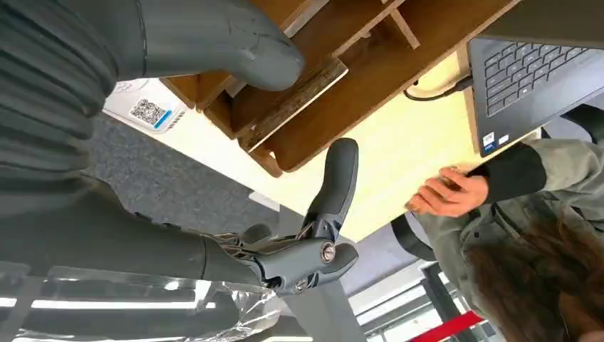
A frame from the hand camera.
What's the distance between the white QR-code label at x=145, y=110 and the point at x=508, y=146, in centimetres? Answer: About 53.3 cm.
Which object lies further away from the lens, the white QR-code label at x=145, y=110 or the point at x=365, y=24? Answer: I'd go with the white QR-code label at x=145, y=110.
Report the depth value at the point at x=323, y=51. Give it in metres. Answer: 0.156 m from the camera.
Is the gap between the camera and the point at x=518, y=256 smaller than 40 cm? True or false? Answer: False.
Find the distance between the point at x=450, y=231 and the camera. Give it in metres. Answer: Around 0.731 m.
